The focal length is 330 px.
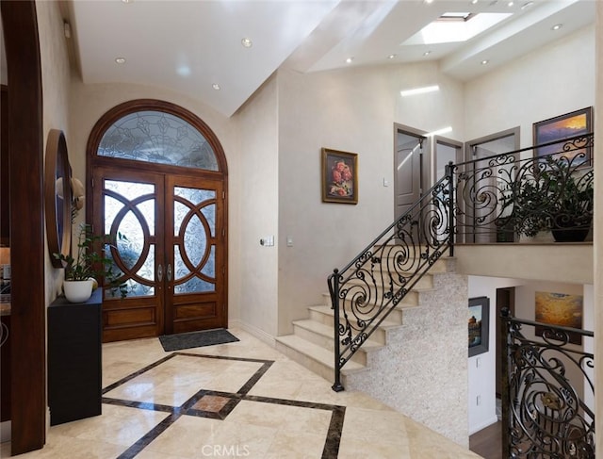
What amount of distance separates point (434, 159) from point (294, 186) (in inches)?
119

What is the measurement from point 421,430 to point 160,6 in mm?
4301

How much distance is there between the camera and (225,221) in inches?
210

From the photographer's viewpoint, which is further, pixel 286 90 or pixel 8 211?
pixel 286 90

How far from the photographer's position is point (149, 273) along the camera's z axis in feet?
15.6

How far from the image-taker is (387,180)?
527cm

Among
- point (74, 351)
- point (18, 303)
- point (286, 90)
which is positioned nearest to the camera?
point (18, 303)

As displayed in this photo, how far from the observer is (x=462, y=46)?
565 cm

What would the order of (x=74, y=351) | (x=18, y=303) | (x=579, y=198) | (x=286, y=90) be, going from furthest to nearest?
(x=286, y=90) > (x=579, y=198) > (x=74, y=351) > (x=18, y=303)

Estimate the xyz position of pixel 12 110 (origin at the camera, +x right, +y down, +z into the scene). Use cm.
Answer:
(-179, -74, 204)

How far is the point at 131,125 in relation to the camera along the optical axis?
472 cm

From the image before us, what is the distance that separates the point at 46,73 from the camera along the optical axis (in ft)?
8.09

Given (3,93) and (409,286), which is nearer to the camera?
(3,93)

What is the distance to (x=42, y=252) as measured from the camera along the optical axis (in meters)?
2.15

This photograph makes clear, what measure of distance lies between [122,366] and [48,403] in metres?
1.24

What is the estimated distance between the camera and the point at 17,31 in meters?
2.00

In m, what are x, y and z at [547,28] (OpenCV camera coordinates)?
(3.66, -2.98, 4.89)

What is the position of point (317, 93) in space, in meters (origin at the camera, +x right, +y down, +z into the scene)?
(0.22, -1.89, 4.59)

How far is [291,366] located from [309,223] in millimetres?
1807

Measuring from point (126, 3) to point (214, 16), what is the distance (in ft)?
2.60

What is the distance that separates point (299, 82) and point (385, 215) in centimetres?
235

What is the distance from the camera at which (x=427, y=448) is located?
7.29 ft

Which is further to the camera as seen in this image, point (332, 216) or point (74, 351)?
point (332, 216)
